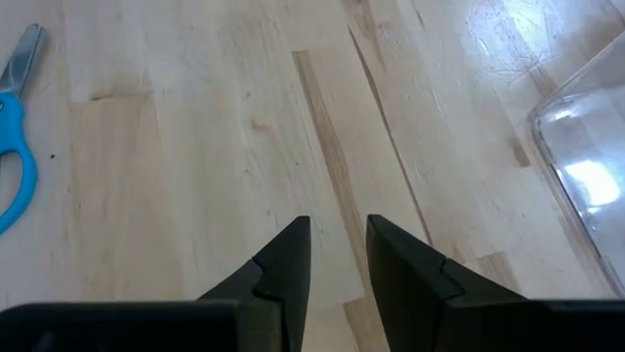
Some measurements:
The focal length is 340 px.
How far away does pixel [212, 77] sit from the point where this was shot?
20.6 cm
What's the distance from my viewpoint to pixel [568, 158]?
22.0 cm
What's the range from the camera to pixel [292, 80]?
21.3 cm
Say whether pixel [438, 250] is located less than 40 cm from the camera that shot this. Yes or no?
yes
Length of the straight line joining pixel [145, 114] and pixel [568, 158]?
26.7 cm
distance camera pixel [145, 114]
19.3 cm
